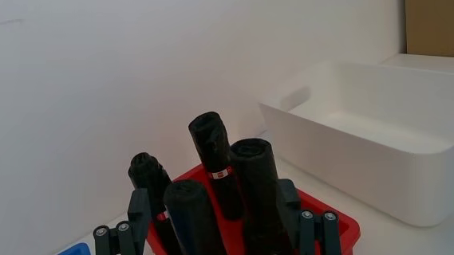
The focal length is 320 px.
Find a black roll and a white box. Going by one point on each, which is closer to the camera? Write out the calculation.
Black roll: pixel (187, 199), depth ≈ 27.3 cm
White box: pixel (368, 127), depth ≈ 56.2 cm
Compare the depths: 27.3 < 56.2
Closer to the camera: black roll
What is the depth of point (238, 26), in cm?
58.5
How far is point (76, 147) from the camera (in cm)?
48.1
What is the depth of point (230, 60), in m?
0.591
